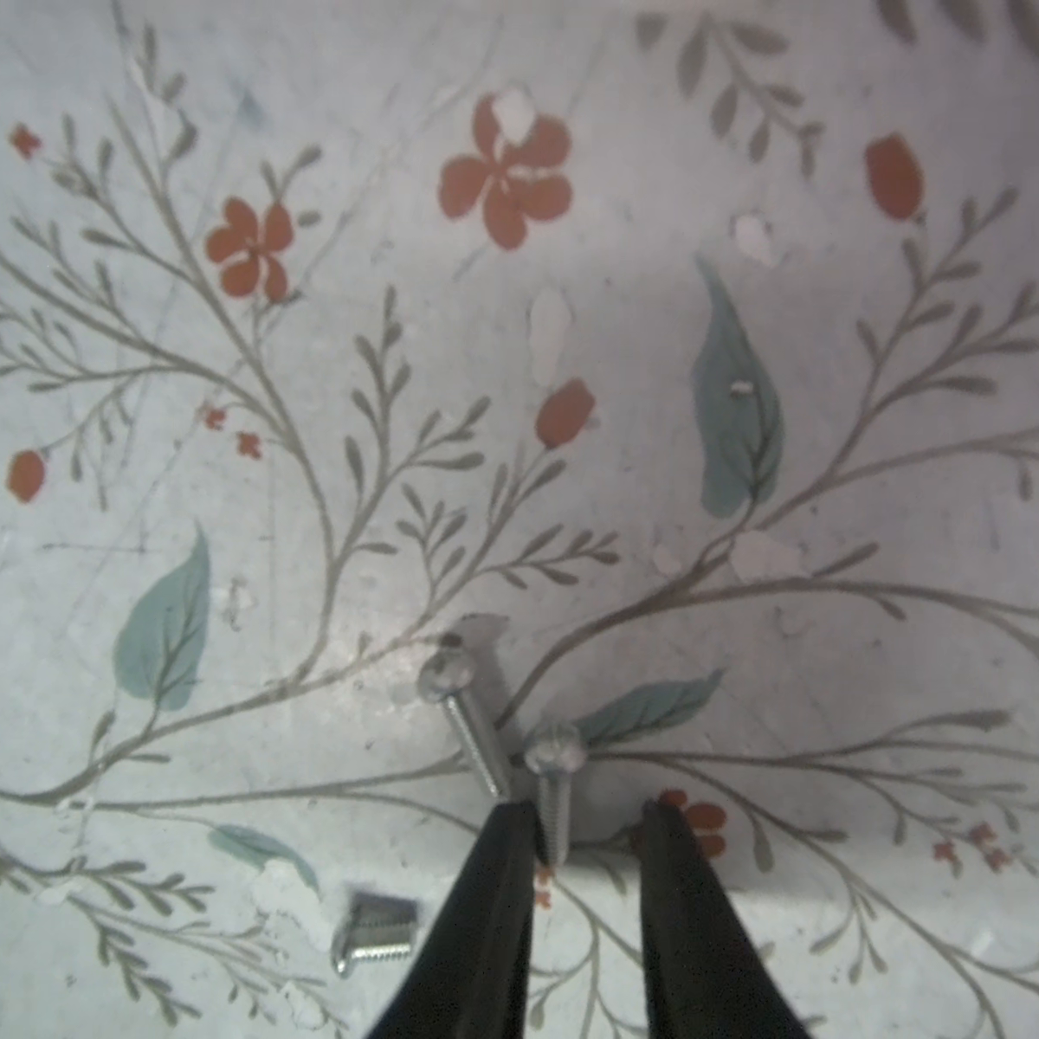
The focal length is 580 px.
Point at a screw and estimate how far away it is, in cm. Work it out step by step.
Location: (449, 668)
Edge pixels: (437, 651), (486, 789)
Apparent size = √((486 − 437)² + (789 − 651)²) = 146 px
True size ≈ 2.3 cm
Distance = focal length × true size / apparent size = 580 × 2.3 / 146 = 9.1 cm
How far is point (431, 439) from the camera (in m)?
0.084
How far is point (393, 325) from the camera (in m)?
0.081
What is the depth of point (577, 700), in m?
0.093
